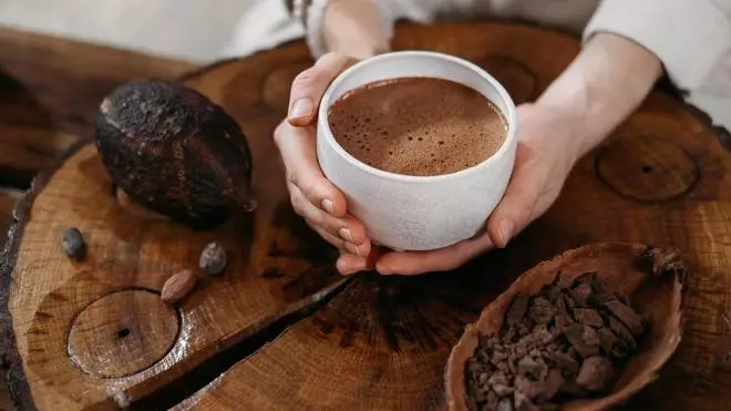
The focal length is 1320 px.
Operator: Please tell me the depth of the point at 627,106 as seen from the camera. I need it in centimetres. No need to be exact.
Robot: Maybe 80 centimetres.
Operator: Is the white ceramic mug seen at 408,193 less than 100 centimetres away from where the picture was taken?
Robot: yes
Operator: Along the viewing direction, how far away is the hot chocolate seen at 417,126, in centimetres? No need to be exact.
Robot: The hot chocolate seen at 417,126 sits about 71 centimetres away.
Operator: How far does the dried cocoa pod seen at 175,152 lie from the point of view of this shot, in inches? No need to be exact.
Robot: Maybe 29 inches.
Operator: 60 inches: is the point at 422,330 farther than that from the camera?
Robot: no
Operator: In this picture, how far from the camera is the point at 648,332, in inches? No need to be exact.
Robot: The point at 648,332 sits about 27 inches away.
